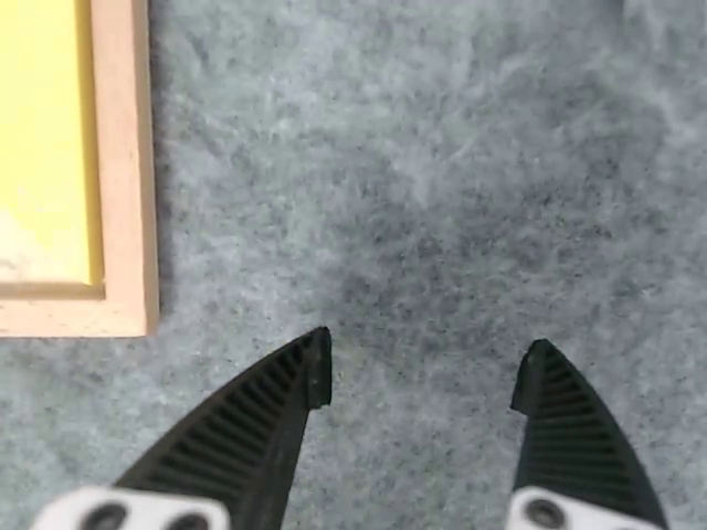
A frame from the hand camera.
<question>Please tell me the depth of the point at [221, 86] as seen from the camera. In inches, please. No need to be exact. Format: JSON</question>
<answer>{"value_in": 5}</answer>
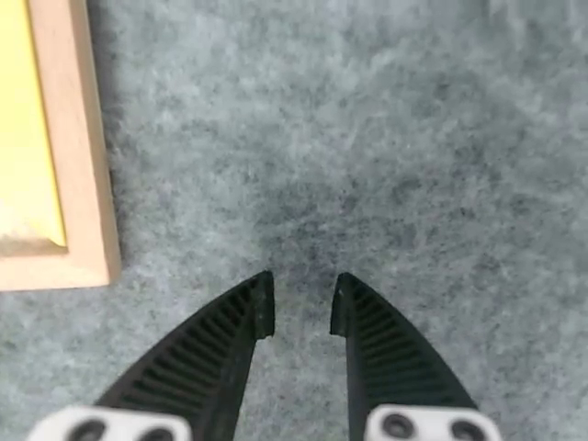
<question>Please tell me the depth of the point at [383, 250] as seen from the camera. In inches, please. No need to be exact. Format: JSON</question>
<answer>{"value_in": 5}</answer>
